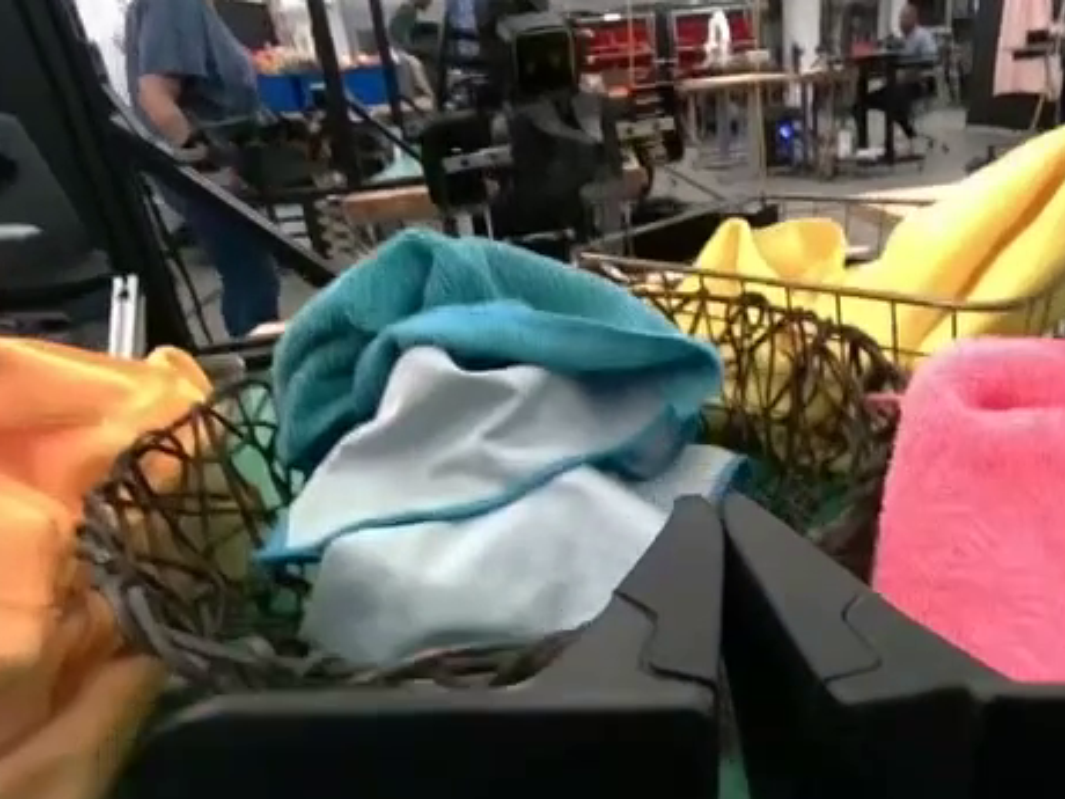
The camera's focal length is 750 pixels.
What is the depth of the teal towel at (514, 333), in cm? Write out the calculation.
Actual size ≈ 17.6 cm
Edge pixels: (275, 360), (660, 317)
Size in the image = √((660 − 275)² + (360 − 317)²) = 387 px
Distance from the camera = focal length × actual size / size in the image = 750 × 17.6 / 387 = 34.1 cm
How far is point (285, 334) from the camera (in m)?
0.335
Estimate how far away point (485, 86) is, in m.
0.525
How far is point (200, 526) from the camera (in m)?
0.320
